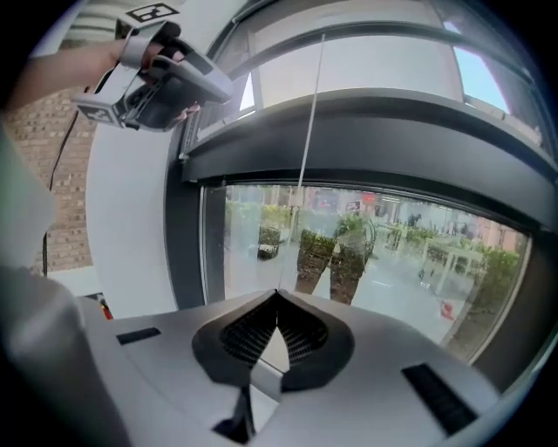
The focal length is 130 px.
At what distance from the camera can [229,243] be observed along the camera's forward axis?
529mm

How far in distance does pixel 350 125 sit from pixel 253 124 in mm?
145

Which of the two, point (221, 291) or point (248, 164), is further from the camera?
point (221, 291)

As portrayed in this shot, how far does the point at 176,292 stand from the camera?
1.296 feet

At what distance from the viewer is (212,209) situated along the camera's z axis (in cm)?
45.7

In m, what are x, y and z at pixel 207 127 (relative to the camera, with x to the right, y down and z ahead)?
(-0.235, -0.321, 0.347)

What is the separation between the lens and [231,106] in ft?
1.32

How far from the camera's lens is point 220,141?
226 mm

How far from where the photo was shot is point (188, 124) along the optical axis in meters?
0.30

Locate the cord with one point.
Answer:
(306, 151)

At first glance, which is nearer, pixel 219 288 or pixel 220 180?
pixel 220 180

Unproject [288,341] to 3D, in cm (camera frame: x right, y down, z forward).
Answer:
(0.7, 9.4, 8.5)

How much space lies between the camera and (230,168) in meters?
0.22

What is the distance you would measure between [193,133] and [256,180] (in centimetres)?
29.6

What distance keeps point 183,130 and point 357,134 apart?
469 mm

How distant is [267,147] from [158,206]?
403 millimetres

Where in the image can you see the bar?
[375,140]

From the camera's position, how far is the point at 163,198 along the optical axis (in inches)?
13.30

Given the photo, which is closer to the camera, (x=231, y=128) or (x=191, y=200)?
(x=231, y=128)
